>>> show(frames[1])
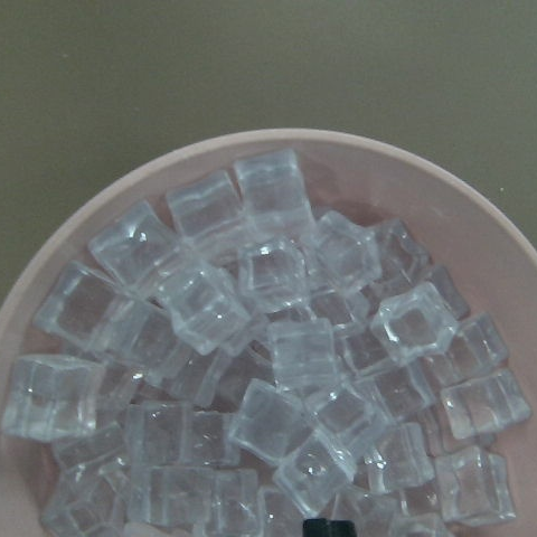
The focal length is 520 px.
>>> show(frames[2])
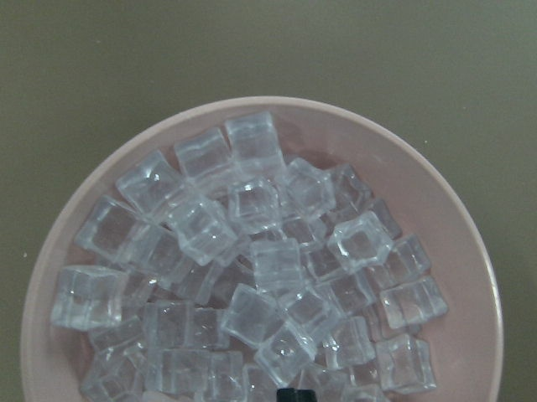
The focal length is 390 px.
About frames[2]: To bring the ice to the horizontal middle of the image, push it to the left.
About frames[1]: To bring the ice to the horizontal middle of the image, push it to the left.
